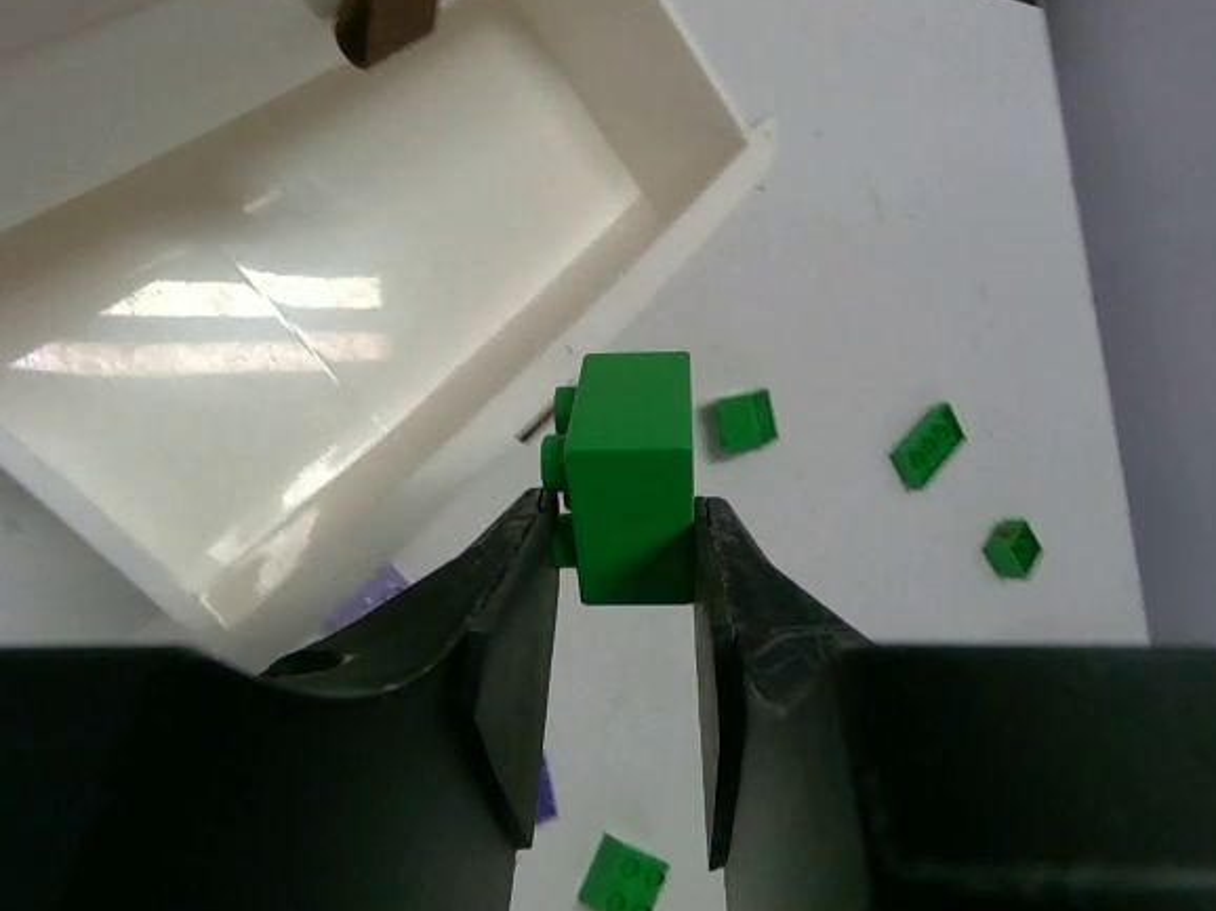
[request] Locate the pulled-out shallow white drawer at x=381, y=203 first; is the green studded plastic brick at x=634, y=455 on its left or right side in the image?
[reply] right
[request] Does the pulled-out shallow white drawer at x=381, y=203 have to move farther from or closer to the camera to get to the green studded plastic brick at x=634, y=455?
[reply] closer
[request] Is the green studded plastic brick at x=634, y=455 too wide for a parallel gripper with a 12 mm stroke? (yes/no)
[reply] yes
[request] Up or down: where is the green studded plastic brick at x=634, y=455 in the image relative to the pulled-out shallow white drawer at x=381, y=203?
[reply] down
